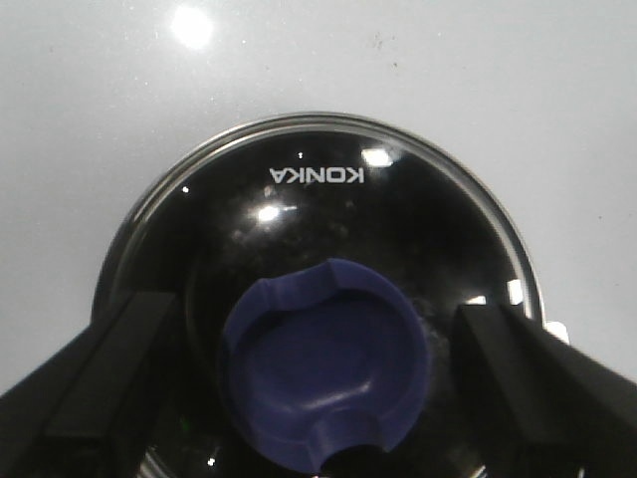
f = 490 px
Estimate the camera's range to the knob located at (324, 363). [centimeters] About 14.6 cm from the camera.
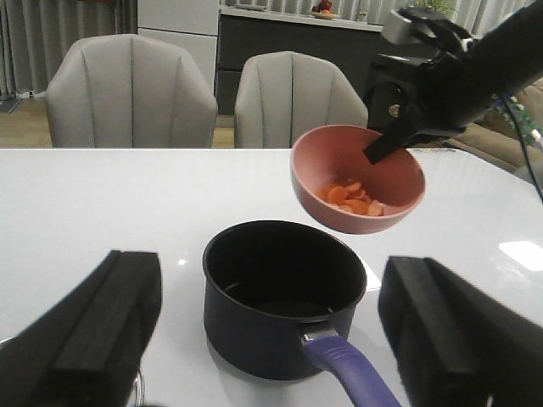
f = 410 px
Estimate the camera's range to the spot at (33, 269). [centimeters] About 51.1 cm from the camera.
